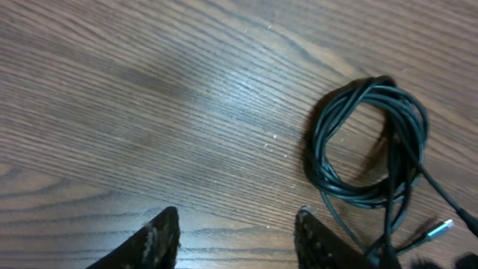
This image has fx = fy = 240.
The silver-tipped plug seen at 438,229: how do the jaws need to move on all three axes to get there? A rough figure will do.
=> right: 8 inches; down: 5 inches; forward: 4 inches
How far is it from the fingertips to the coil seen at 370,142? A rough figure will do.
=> 7 inches
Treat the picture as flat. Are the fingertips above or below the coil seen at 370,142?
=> below
